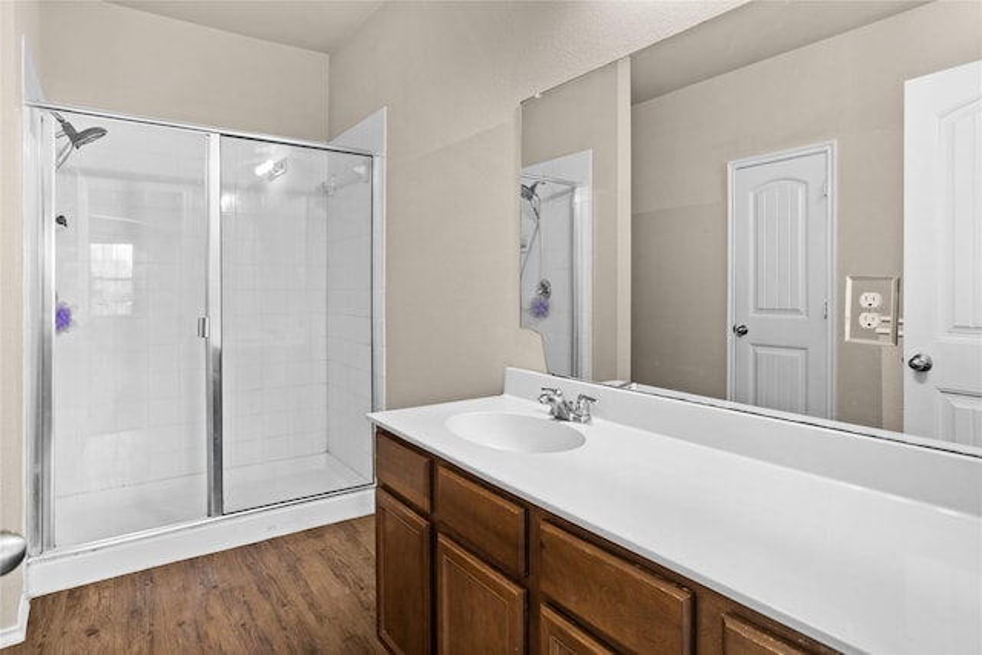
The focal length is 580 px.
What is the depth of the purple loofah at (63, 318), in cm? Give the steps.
Opposite edges: (62, 302), (62, 333)
Physical size ≈ 15.7 cm
Apparent size = 333 - 302 = 31 px
Distance from the camera = focal length · physical size / apparent size = 580 · 15.7 / 31 = 293.7 cm
